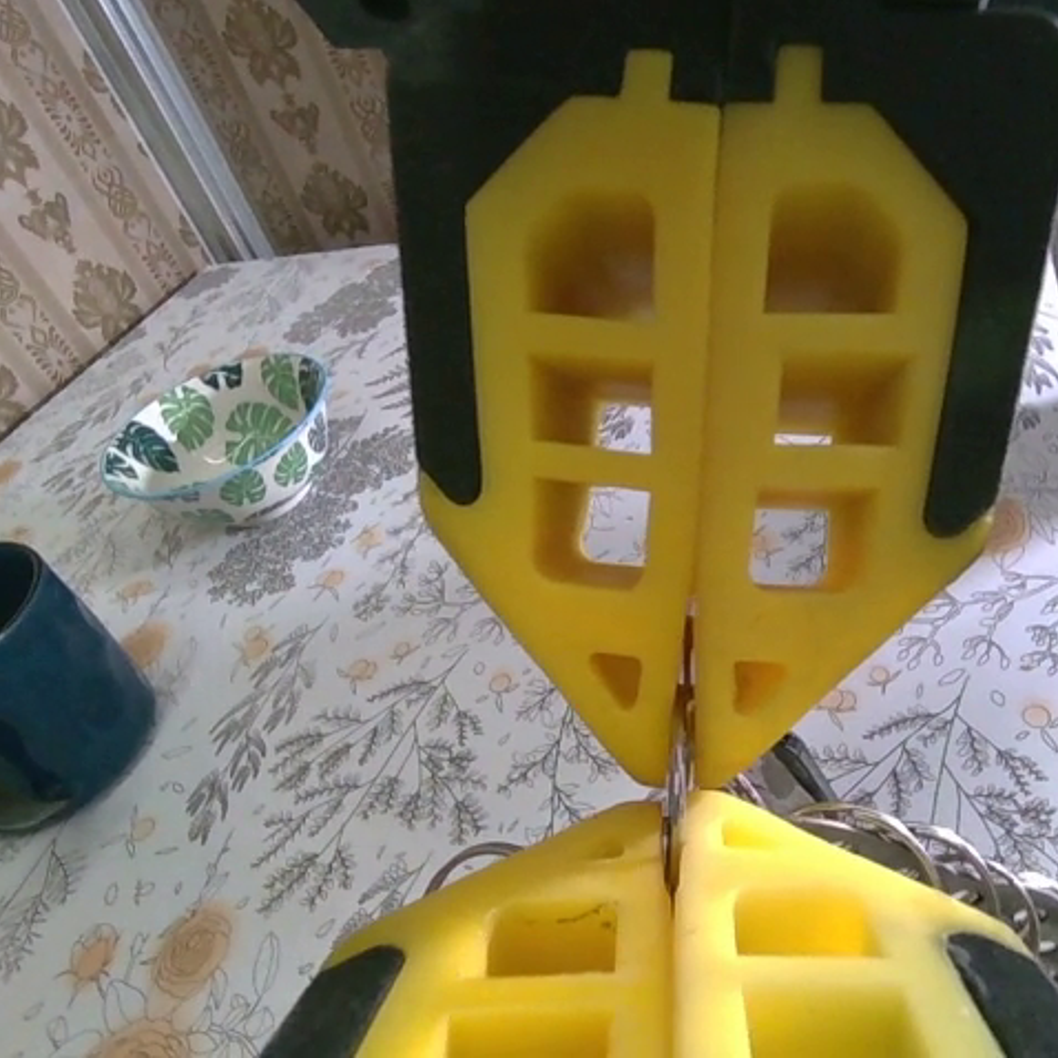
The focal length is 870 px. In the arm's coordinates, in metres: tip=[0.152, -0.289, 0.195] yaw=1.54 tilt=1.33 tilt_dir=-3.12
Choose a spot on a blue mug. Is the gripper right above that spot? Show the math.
Blue mug: at (47, 704)
Where the gripper would land: (674, 843)
Error right in the image ≈ -0.262 m
Error up in the image ≈ 0.152 m
Image right, in the arm's axes = (cos(yaw), sin(yaw)) = (cos(1.54), sin(1.54)) = (0.031, 1.000)
Image up, in the arm's axes = (-sin(yaw), cos(yaw)) = (-1.000, 0.031)
Move = error right × image right + error up × image up = -0.262 × (0.031, 1.000) + 0.152 × (-1.000, 0.031) = (-0.160, -0.257) m
Goal = tip + move = (0.152, -0.289) + (-0.160, -0.257) = (-0.008, -0.546) m
Distance to move = √((-0.160)² + (-0.257)²) = 0.303 m
Lined up (within 0.02 m)? 0.303 ≥ 0.02, so no
